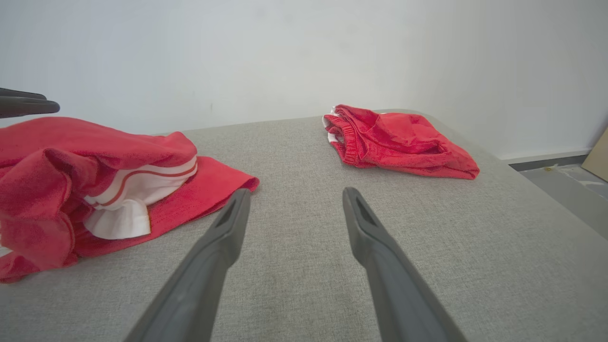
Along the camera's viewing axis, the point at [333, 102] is 0.591m out.
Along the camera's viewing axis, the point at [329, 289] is 0.170m out.
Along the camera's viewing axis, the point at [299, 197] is 0.245m out.
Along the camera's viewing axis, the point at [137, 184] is 0.212m out.
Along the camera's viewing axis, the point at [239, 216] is 0.092m out.
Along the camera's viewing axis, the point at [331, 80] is 0.562m out.
